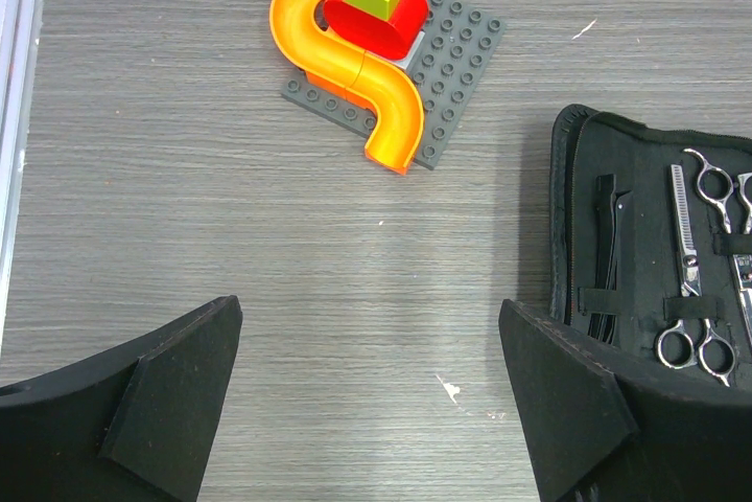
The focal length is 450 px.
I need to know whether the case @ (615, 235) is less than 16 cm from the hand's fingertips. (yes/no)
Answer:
No.
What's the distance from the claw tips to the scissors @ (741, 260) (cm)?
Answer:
30.7
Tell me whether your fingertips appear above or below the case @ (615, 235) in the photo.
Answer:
Below.
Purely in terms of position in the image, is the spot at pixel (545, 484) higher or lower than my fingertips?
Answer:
Lower.
